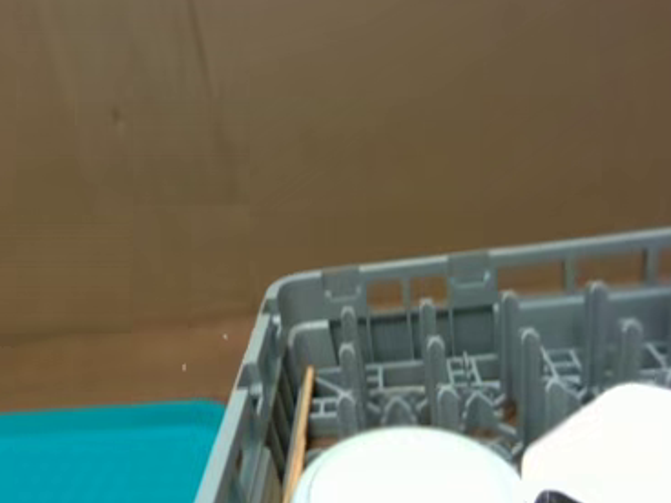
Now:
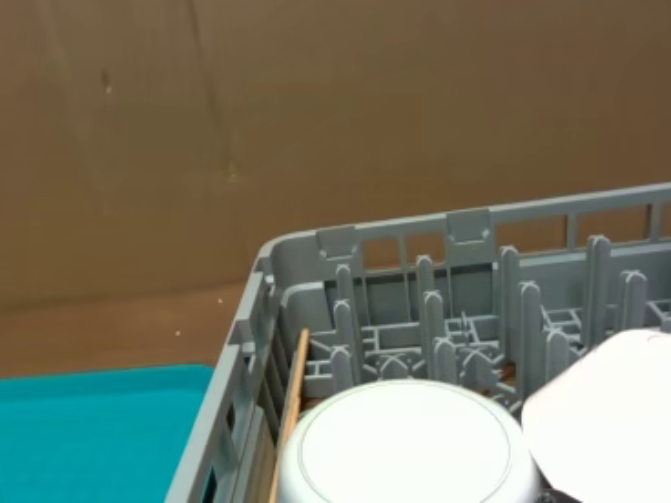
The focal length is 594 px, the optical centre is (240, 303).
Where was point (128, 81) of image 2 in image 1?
[139, 121]
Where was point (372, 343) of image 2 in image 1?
[376, 382]
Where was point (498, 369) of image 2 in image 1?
[499, 409]
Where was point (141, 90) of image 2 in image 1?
[151, 130]
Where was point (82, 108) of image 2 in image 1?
[94, 147]
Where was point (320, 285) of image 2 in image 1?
[325, 324]
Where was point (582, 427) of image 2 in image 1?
[580, 480]
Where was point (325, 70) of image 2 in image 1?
[330, 113]
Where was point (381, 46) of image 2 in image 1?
[385, 91]
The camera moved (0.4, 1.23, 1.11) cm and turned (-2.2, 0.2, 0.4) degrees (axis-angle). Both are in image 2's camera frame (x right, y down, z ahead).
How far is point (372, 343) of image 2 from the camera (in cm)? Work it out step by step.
Same point in image 1: (376, 382)
Lens distortion: small
Corrected for the turn = (376, 382) rotated by (2.2, -0.2, -0.4) degrees = (374, 358)
Shift in y = 358 - 343 = 15 px
Pixels from centre = 358 - 303 = 55 px
Depth = (focal length · move down - pixels from centre · move ahead) / shift = (594 · 1.23 - 55 · 1.11) / 15 = (730.62 - 61.05) / 15 = 669.57 / 15 = 44.6 cm
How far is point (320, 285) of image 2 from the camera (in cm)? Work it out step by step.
Same point in image 1: (325, 324)
Lens distortion: small
Corrected for the turn = (325, 324) rotated by (2.2, -0.2, -0.4) degrees = (323, 301)
Shift in y = 301 - 285 = 16 px
Pixels from centre = 301 - 303 = -2 px
Depth = (focal length · move down - pixels from centre · move ahead) / shift = (594 · 1.23 - (-2) · 1.11) / 16 = (730.62 - (-2.22)) / 16 = 732.84 / 16 = 45.8 cm
